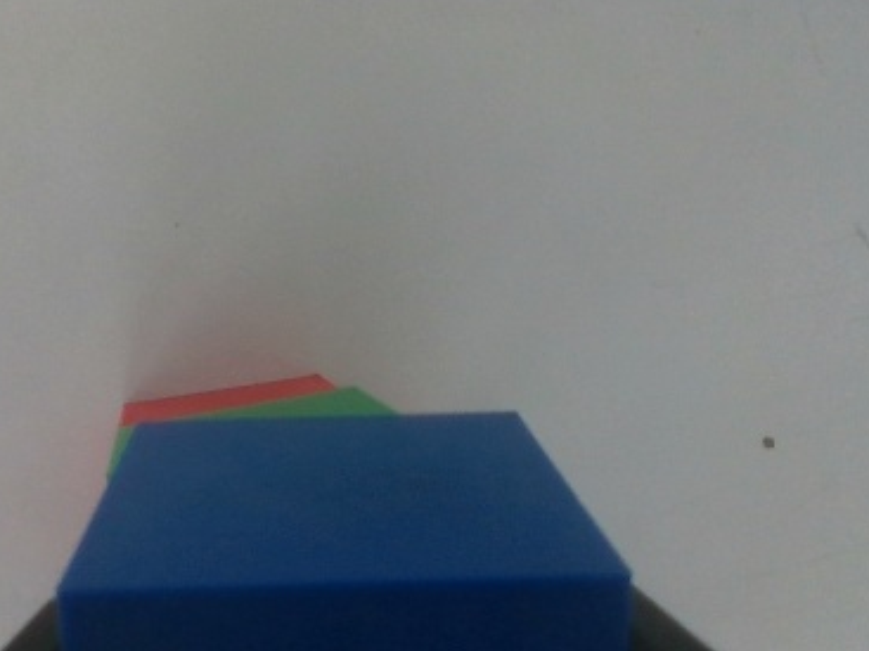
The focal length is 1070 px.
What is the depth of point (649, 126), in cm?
28.8
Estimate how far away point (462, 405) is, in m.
0.286
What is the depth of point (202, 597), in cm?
10.2
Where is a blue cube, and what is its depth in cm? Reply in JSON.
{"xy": [344, 593], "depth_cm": 10.3}
